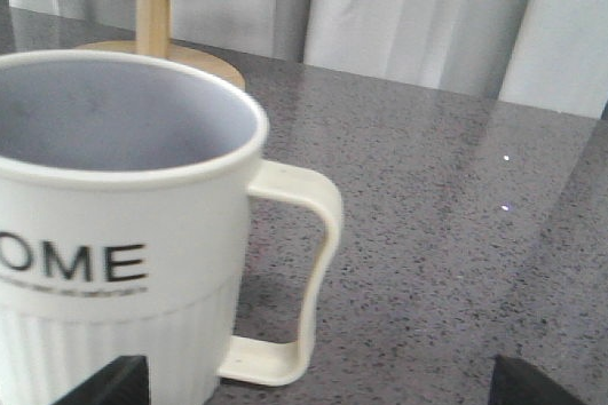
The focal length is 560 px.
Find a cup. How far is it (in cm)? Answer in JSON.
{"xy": [85, 229], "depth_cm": 12.5}
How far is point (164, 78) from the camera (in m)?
0.18
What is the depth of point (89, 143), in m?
0.19
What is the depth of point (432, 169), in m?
0.38
